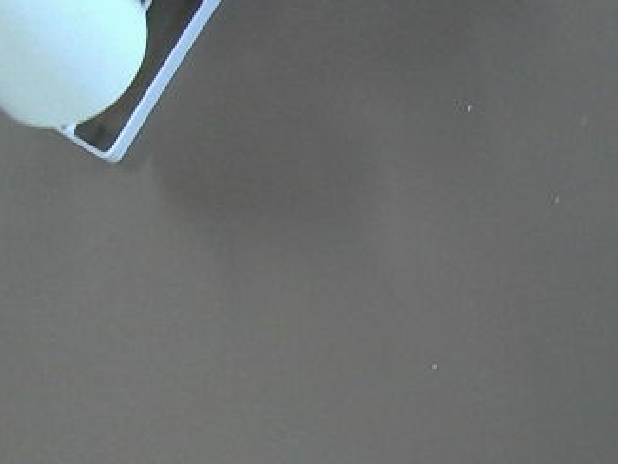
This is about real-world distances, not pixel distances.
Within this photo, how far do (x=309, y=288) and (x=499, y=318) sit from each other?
3.97 inches

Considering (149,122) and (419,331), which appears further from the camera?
(149,122)

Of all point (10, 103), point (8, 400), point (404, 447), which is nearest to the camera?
point (10, 103)

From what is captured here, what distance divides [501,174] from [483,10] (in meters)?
0.088

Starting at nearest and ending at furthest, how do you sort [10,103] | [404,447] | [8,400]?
[10,103], [404,447], [8,400]

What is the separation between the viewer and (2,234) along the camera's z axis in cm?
49.3

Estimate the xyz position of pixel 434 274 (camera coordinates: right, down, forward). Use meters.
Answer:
(0.065, 0.022, 0.459)

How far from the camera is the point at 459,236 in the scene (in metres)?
0.460

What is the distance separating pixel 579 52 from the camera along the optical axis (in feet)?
1.525

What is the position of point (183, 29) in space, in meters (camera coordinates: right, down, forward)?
(-0.066, -0.107, 0.494)

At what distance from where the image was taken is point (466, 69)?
472 mm

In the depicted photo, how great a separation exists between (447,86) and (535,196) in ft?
0.245

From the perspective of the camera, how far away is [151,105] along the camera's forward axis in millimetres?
492

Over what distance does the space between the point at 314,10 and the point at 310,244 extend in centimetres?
12.5

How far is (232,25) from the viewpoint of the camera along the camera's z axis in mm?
493

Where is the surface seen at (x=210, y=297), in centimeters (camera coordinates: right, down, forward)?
(-5.2, 3.5, 47.3)

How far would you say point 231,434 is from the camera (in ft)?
1.513

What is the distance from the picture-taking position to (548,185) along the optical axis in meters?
0.457

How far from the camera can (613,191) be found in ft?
1.482

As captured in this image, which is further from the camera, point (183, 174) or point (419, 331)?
point (183, 174)

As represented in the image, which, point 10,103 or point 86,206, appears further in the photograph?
point 86,206

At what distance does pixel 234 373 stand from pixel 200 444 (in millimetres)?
41

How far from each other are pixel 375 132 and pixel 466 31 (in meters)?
0.072
